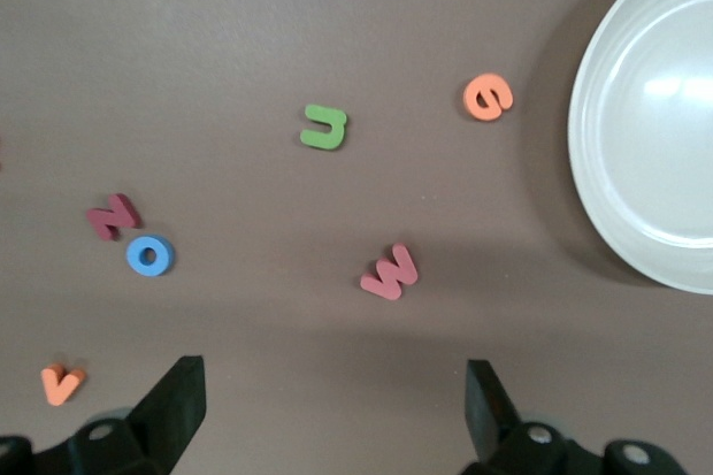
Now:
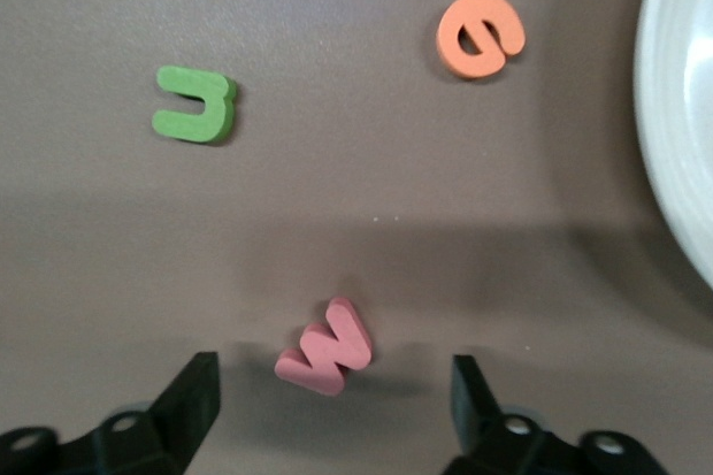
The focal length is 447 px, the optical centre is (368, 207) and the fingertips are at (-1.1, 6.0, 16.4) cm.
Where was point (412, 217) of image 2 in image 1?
[444, 197]
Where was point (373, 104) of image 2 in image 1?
[425, 131]
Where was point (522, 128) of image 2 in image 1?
[509, 148]
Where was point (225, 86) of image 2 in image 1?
[345, 118]
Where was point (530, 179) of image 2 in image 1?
[513, 178]
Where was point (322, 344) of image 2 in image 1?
[389, 268]
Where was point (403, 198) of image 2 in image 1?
[439, 186]
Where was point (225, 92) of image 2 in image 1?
[344, 122]
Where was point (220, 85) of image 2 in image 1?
[341, 117]
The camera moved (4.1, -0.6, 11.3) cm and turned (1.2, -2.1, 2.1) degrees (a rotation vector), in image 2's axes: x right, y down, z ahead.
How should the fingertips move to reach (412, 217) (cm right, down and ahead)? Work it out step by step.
In image 1: (444, 197)
Lens distortion: small
Corrected for the turn = (444, 197) rotated by (-1.2, 2.1, -2.1) degrees = (461, 203)
Shift in x = 461 - 412 = 49 px
Pixels from centre = 461 - 368 = 93 px
Depth = (focal length * move right - pixels from centre * move ahead) / shift = (447 * 4.1 - 93 * 11.3) / 49 = (1832.7 - 1050.9) / 49 = 781.8 / 49 = 16.0 cm
Right of the camera = (x - centre x) * depth / focal length = (412 - 368) * 16.0 / 447 = 1.6 cm
Down from the camera = (y - centre y) * depth / focal length = (217 - 207) * 16.0 / 447 = 0.4 cm
Offset = (right, down, depth) - fingertips = (1.6, 0.4, 16.0) - (-1.1, 6.0, 16.4) = (2.7, -5.6, -0.4) cm
Between the fingers? no
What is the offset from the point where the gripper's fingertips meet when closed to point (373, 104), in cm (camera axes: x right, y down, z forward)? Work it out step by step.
In image 1: (425, 131)
Lens distortion: small
Corrected for the turn = (425, 131) rotated by (-1.2, 2.1, -2.1) degrees = (439, 138)
Shift in x = 439 - 373 = 66 px
Pixels from centre = 439 - 368 = 71 px
Depth = (focal length * move right - pixels from centre * move ahead) / shift = (447 * 4.1 - 71 * 11.3) / 66 = (1832.7 - 802.3) / 66 = 1030.4 / 66 = 15.6 cm
Right of the camera = (x - centre x) * depth / focal length = (373 - 368) * 15.6 / 447 = 0.2 cm
Down from the camera = (y - centre y) * depth / focal length = (104 - 207) * 15.6 / 447 = -3.6 cm
Offset = (right, down, depth) - fingertips = (0.2, -3.6, 15.6) - (-1.1, 6.0, 16.4) = (1.3, -9.6, -0.8) cm
Between the fingers? no
